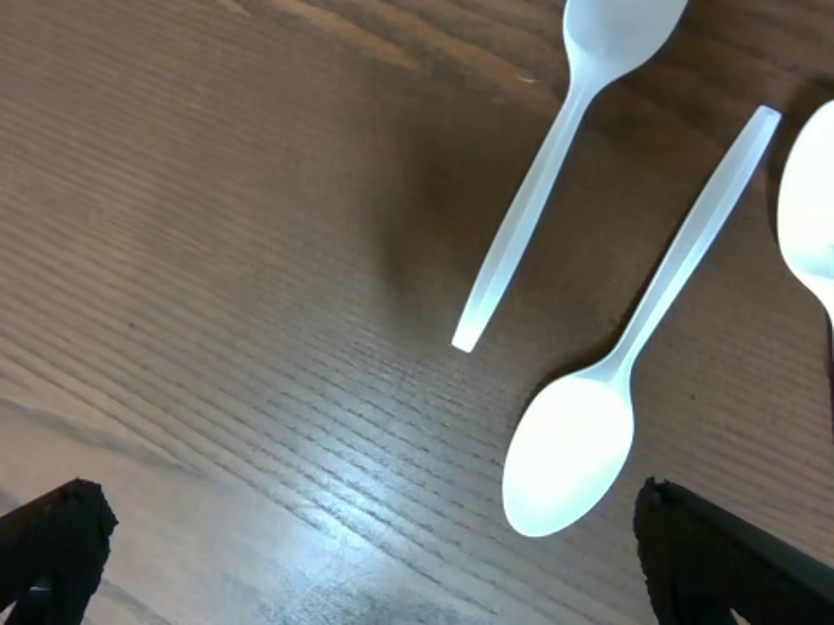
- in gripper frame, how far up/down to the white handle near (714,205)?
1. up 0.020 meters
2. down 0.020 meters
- 1. up 0.020 meters
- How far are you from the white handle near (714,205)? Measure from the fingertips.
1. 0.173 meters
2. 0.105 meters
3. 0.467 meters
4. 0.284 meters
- 1. 0.173 meters
